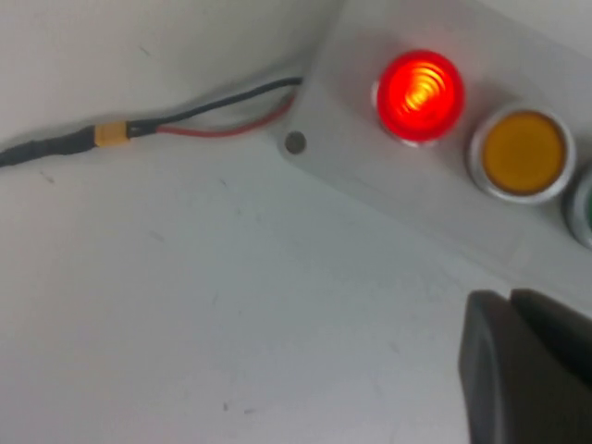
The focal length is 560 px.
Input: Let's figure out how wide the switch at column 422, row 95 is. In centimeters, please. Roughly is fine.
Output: 3 cm
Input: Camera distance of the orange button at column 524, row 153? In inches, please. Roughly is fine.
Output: 7 in
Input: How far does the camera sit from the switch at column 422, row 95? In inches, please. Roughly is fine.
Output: 7 in
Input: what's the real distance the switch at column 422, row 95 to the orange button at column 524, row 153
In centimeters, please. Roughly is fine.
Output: 4 cm
